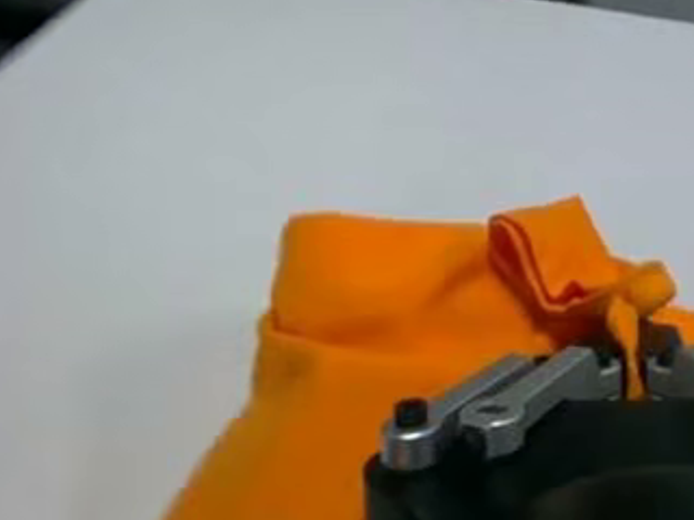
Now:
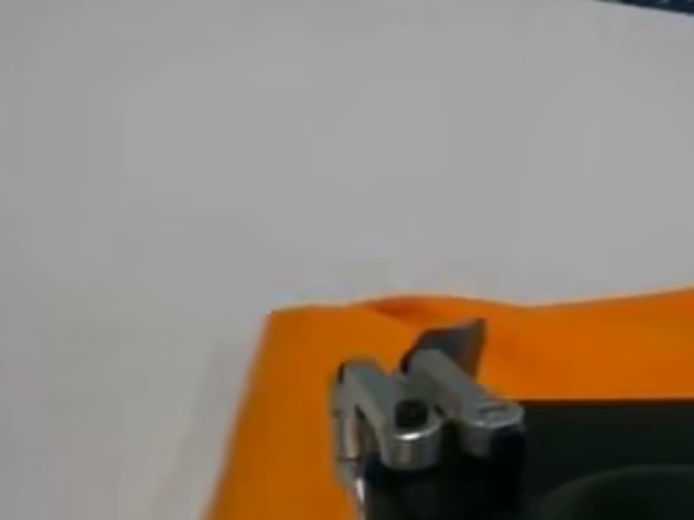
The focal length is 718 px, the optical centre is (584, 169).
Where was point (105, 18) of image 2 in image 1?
[315, 42]
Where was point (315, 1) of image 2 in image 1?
[490, 29]
